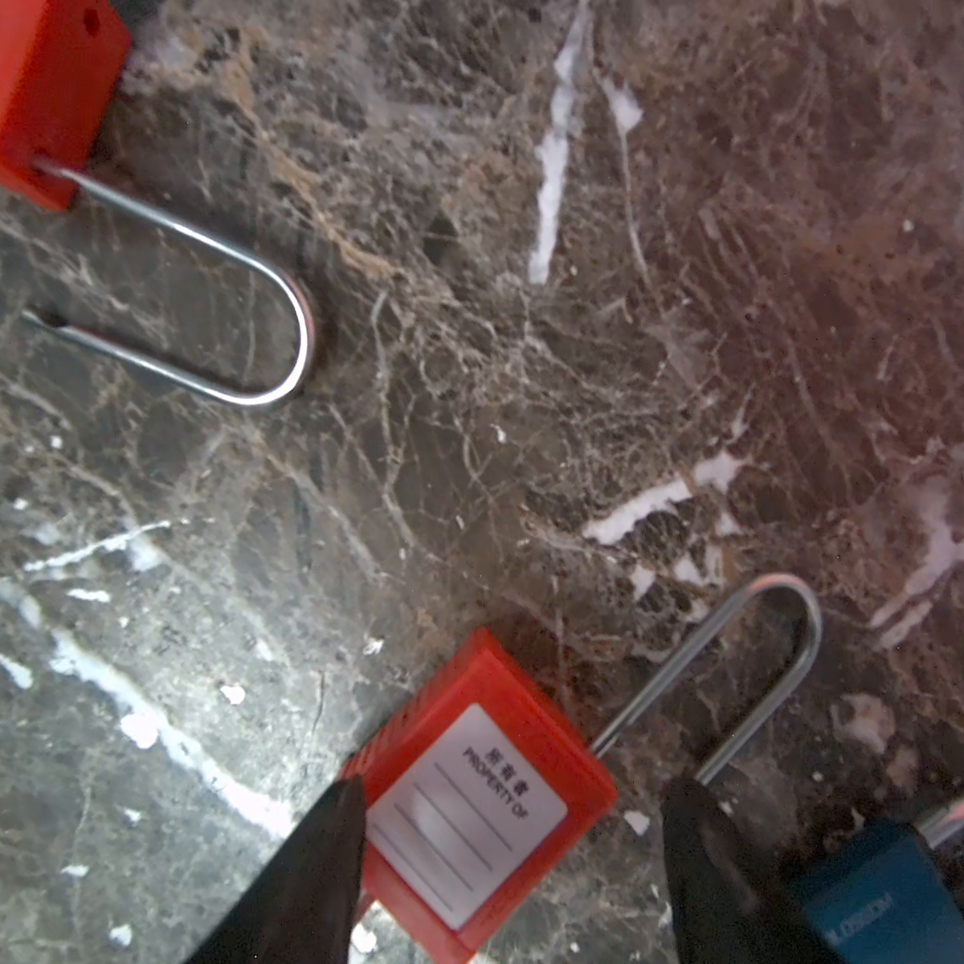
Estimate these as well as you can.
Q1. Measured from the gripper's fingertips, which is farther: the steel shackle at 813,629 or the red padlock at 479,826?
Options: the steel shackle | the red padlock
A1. the steel shackle

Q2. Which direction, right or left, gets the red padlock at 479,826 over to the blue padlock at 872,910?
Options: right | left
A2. right

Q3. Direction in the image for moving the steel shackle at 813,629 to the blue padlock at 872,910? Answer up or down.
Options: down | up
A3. down

